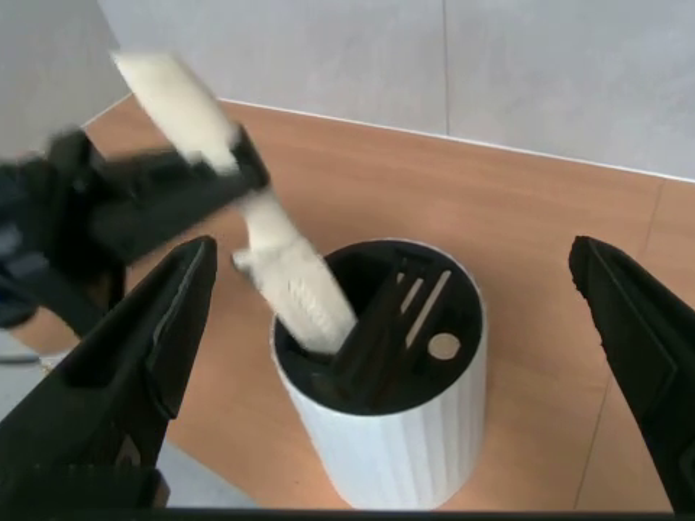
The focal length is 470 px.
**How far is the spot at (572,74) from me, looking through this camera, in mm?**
571 mm

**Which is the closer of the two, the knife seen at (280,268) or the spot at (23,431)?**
The spot at (23,431)

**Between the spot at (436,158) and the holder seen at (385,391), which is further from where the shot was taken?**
The spot at (436,158)

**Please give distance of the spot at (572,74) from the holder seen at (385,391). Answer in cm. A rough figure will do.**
49 cm

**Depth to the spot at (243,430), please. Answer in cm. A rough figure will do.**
50 cm

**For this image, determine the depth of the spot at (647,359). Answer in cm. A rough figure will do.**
9 cm

